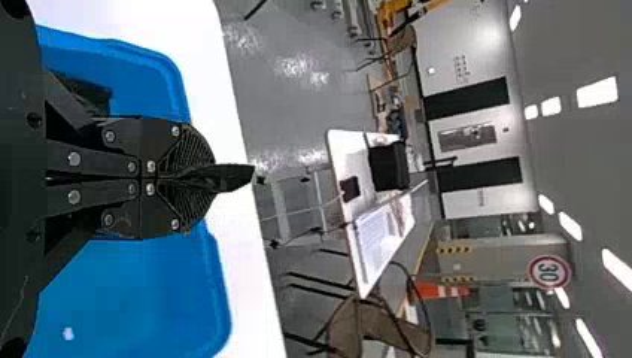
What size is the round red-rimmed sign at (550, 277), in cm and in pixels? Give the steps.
Real size ≈ 46.5 cm
Edges: (550, 255), (550, 290)
Size in the image = 290 − 255 = 35 px
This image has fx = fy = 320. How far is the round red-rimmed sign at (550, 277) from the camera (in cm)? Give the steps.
Distance from the camera = focal length × real size / size in the image = 320 × 46.5 / 35 = 425.1 cm
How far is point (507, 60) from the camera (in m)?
7.80
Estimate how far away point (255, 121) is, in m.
1.99
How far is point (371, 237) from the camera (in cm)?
126.5
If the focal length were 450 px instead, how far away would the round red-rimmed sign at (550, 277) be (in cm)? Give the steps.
Distance from the camera = focal length × real size / size in the image = 450 × 46.5 / 35 = 597.9 cm
